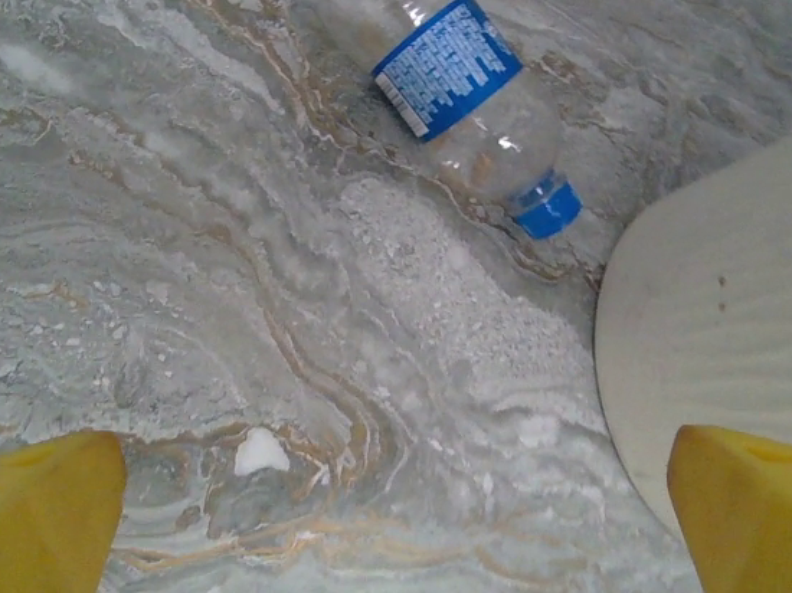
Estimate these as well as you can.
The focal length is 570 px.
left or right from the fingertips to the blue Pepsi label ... right
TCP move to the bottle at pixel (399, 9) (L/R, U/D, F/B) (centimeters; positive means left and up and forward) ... [0, 6, 19]
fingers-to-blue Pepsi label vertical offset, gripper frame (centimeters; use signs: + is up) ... 4
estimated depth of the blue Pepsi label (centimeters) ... 24
